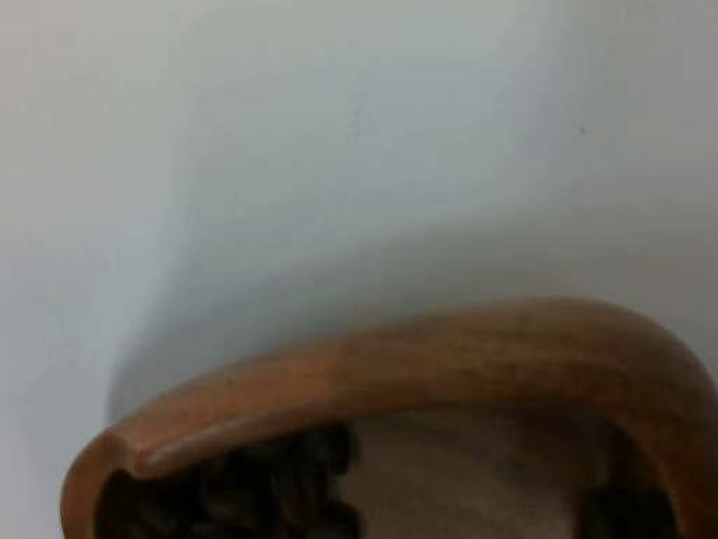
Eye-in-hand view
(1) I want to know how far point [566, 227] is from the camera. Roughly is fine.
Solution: ~0.14 metres.
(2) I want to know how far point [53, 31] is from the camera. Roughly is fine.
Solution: ~0.14 metres.
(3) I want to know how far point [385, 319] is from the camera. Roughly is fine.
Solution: ~0.14 metres.
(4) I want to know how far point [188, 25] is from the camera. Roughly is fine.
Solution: ~0.14 metres.
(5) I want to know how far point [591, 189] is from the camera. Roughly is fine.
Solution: ~0.13 metres.
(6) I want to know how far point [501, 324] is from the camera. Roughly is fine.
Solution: ~0.11 metres.
